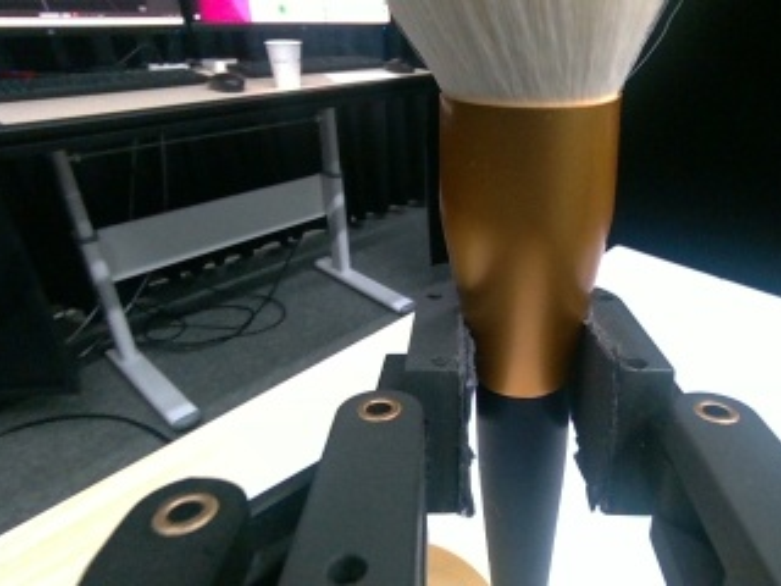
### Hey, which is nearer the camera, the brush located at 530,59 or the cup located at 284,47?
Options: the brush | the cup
the brush

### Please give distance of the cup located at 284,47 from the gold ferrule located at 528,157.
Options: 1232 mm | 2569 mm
1232 mm

